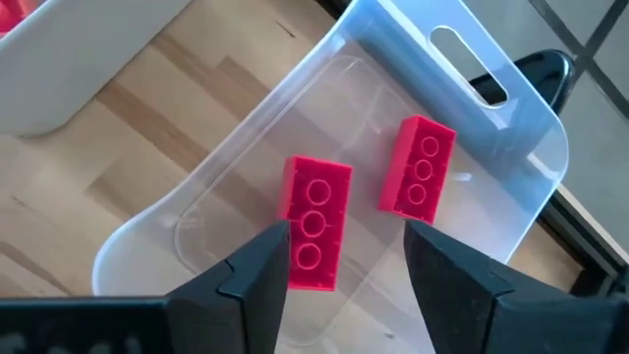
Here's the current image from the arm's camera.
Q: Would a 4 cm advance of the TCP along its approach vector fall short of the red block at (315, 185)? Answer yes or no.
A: Yes
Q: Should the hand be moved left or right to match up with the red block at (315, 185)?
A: left
